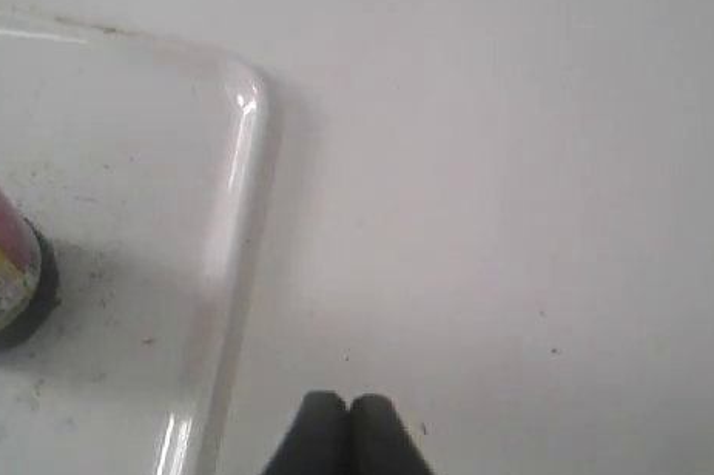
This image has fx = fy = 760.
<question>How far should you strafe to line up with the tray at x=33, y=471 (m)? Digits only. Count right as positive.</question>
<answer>-0.135</answer>
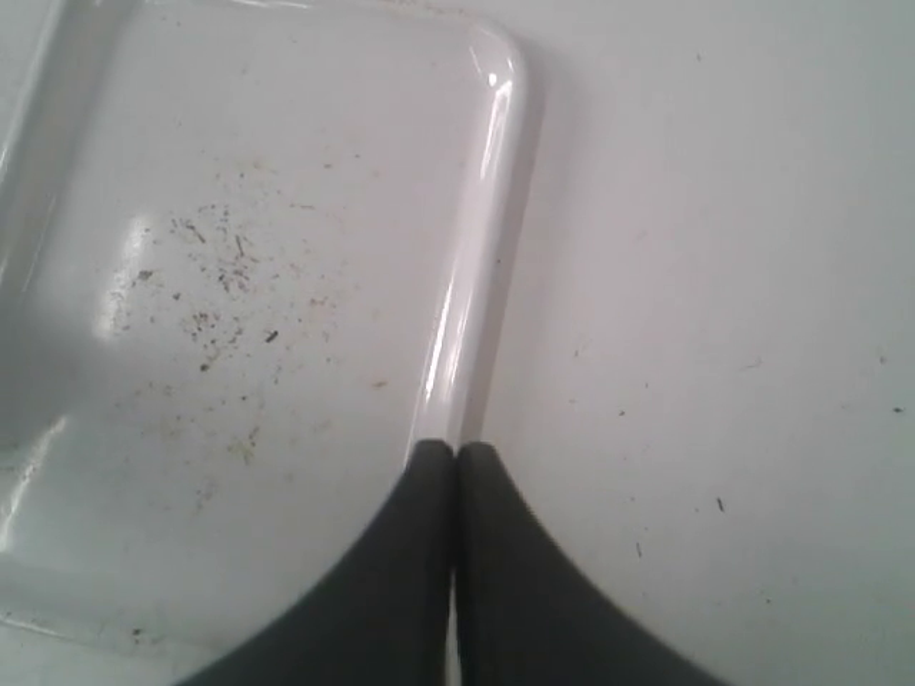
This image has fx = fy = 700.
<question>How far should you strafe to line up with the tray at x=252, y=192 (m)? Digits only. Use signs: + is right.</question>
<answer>-0.079</answer>
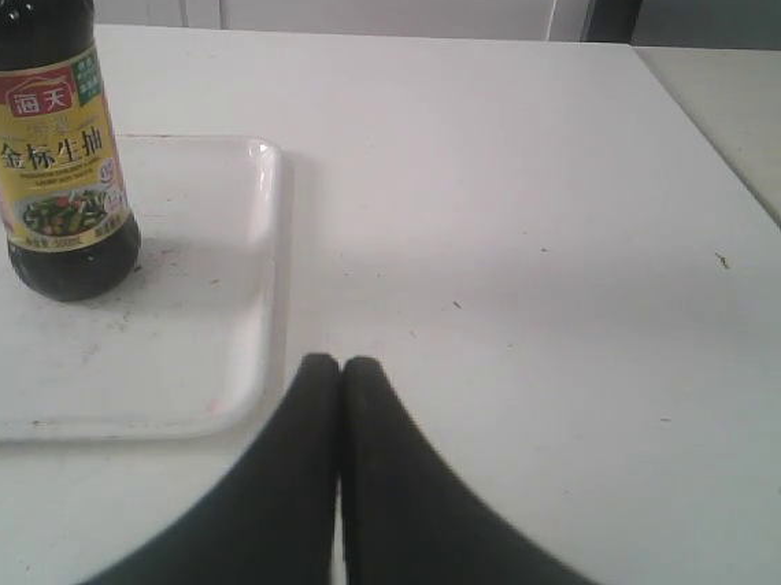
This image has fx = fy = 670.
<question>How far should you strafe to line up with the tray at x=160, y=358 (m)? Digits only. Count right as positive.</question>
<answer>-0.086</answer>
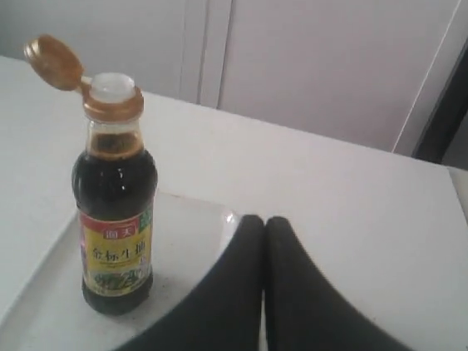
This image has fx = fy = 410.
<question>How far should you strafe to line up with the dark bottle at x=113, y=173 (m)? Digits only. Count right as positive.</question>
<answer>-0.114</answer>
